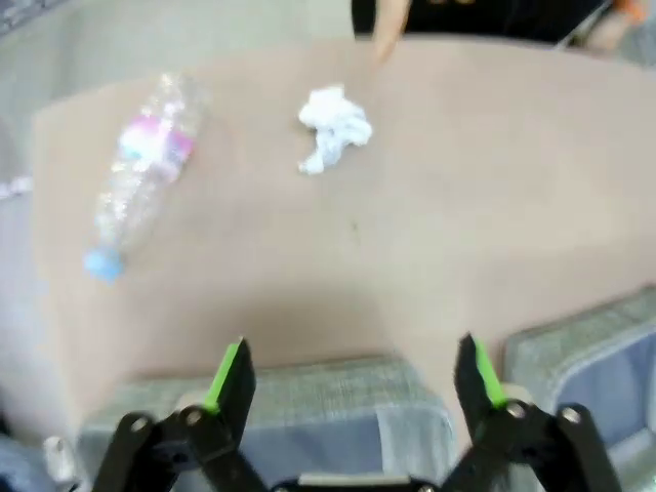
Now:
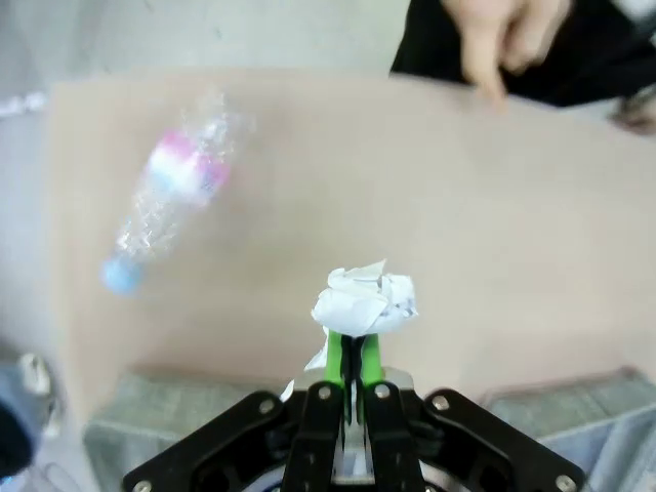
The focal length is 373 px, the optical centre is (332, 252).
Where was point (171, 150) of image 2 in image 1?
[138, 128]
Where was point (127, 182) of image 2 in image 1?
[106, 182]
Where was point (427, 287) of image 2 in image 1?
[406, 223]
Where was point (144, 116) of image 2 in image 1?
[116, 121]
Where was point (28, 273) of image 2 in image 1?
[39, 352]
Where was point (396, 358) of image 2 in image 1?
[393, 305]
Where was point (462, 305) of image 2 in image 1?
[448, 236]
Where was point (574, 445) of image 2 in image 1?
[617, 378]
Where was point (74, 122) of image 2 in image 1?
[55, 141]
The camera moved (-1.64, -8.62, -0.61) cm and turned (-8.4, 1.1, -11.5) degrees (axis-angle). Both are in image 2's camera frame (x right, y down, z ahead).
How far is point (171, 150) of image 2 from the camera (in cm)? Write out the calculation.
Same point in image 1: (138, 128)
Lens distortion: too large to triangulate
Depth ≈ 22.8 cm
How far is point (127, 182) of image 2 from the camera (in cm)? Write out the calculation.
Same point in image 1: (106, 182)
Lens distortion: too large to triangulate
Depth ≈ 27.7 cm
